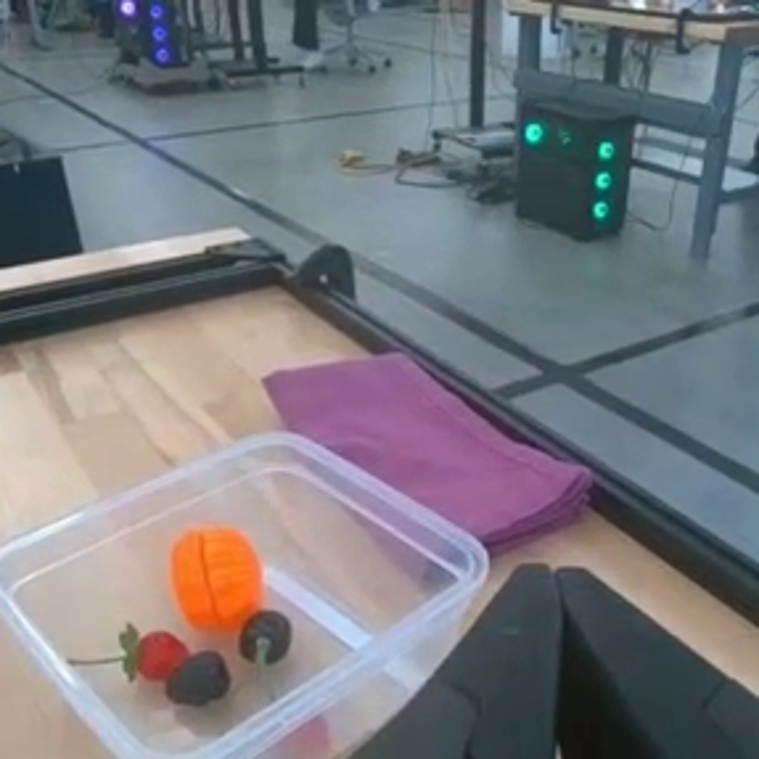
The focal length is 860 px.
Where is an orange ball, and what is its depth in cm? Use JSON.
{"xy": [218, 564], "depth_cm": 40.6}
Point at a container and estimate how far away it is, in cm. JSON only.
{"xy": [376, 569], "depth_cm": 45.0}
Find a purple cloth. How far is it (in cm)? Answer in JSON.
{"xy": [363, 405], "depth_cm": 59.5}
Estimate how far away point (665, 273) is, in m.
3.26
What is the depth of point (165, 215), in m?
3.72
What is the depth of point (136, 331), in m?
0.73
